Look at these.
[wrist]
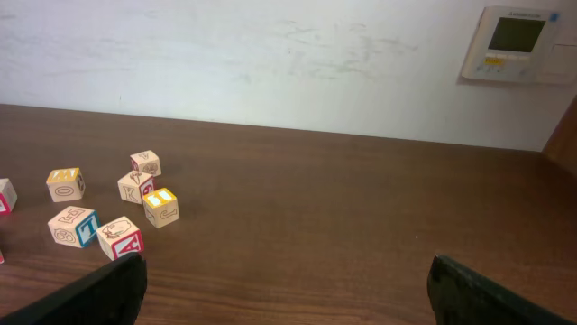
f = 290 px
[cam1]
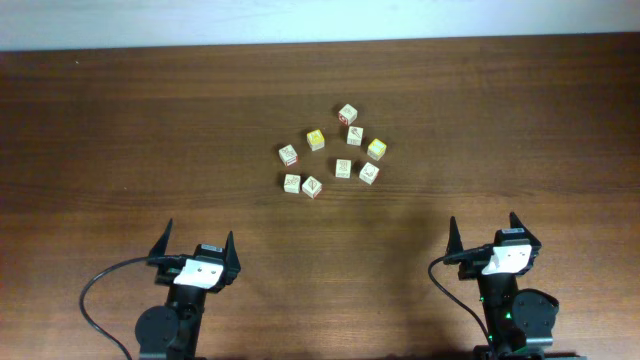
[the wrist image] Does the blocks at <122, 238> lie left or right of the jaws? The blocks at <122, 238>? left.
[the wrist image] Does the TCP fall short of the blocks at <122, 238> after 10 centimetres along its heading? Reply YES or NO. YES
